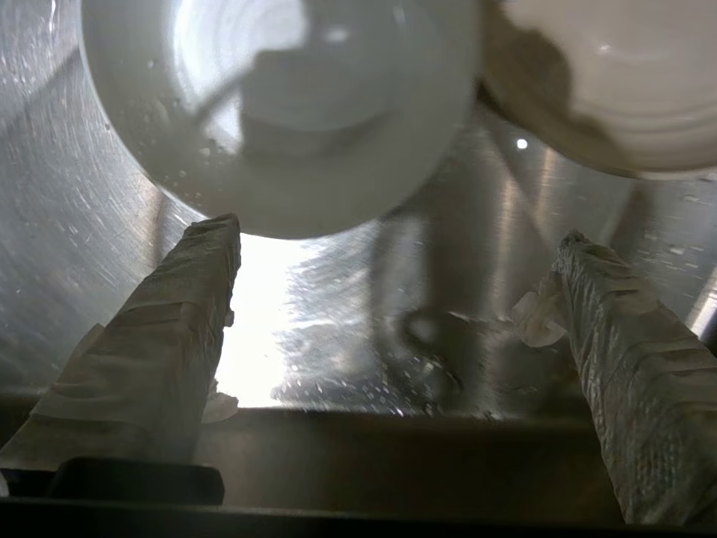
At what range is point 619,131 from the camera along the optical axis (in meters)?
0.201

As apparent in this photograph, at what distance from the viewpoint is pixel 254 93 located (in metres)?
0.193

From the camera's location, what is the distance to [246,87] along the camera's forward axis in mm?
192

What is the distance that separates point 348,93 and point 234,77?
0.149ft

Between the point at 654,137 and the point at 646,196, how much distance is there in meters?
0.028

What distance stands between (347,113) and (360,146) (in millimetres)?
14

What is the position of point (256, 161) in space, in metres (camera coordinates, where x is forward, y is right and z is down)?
(0.196, -0.042, -0.044)

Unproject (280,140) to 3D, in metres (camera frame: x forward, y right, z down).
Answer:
(0.198, -0.032, -0.053)

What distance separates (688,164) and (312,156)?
0.152 metres

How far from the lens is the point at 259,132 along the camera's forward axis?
19.7 cm

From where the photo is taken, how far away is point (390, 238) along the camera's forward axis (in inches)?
8.83

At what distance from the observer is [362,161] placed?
200 mm

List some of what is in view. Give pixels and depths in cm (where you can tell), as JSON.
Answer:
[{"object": "plate", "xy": [656, 73]}, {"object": "bowl", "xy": [278, 112], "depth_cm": 19.6}]

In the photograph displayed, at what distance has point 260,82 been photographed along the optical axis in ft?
0.629

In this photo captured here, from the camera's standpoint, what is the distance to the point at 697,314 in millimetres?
243
